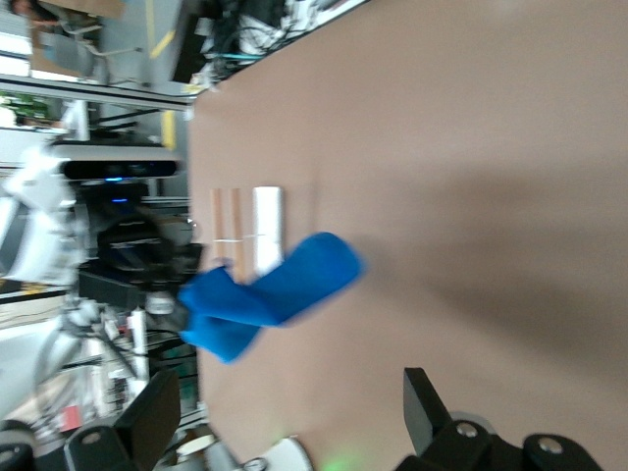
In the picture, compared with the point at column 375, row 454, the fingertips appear higher.
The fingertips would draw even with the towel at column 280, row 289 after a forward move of 28 centimeters.
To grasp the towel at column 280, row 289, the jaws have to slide left.
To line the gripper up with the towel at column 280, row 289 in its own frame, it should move 3 centimeters left and 3 centimeters down.
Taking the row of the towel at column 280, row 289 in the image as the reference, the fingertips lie below it.
